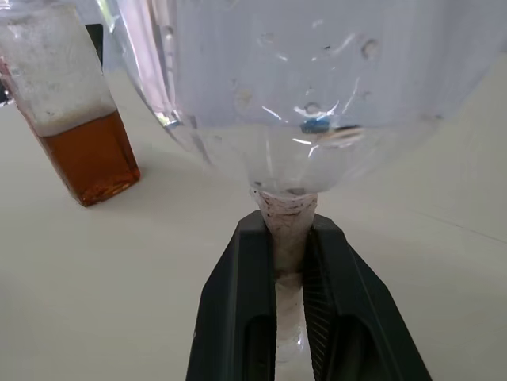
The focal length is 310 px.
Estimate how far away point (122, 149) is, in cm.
25.3
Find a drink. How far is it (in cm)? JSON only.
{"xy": [90, 155], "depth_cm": 23.9}
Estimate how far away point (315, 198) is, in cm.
7.3
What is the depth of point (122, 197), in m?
0.26
